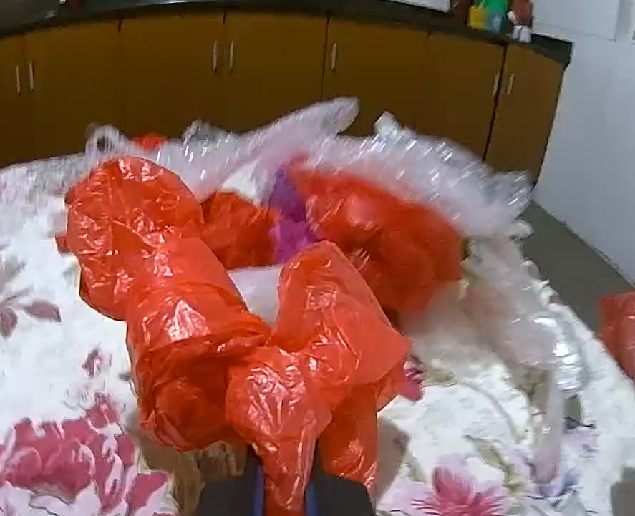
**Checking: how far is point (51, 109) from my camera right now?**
~139.9cm

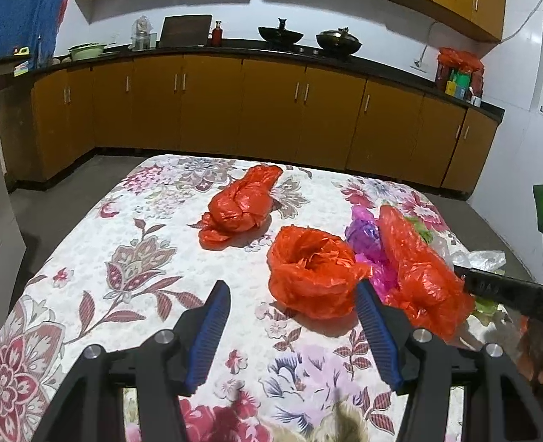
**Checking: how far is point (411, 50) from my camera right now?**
~160.8cm

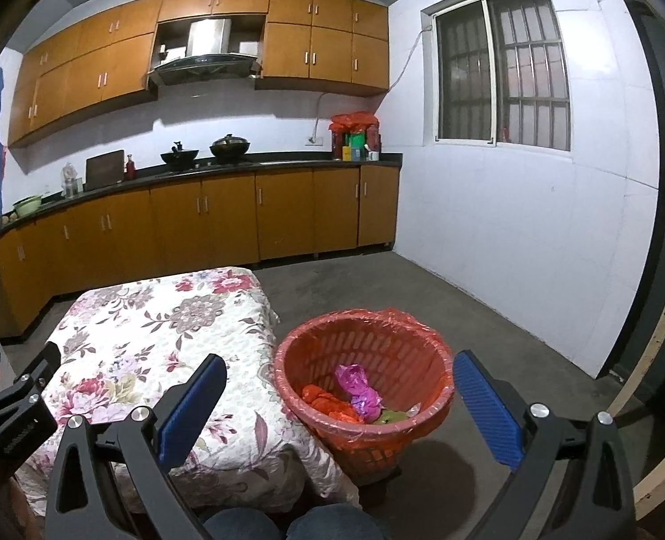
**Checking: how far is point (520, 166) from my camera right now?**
~112.9cm

